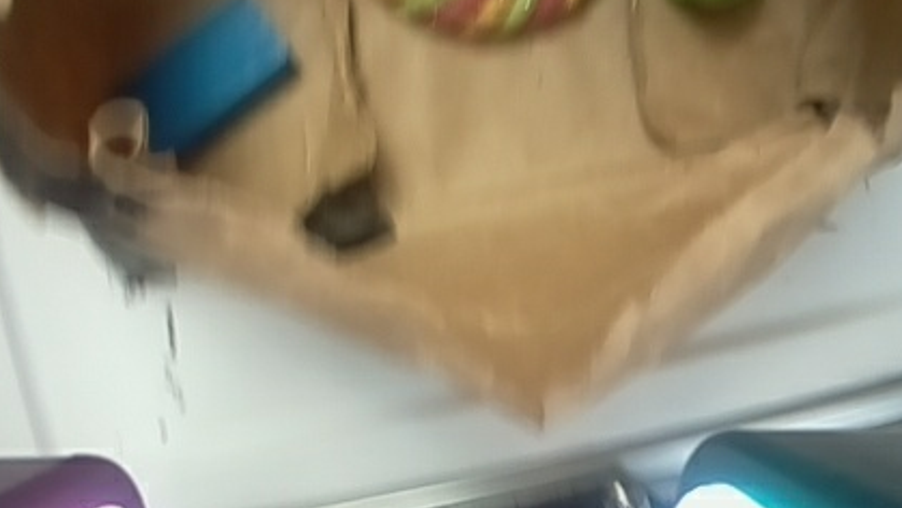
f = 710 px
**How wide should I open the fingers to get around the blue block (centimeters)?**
3.8

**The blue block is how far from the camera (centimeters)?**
26.9

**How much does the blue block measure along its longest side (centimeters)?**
6.1

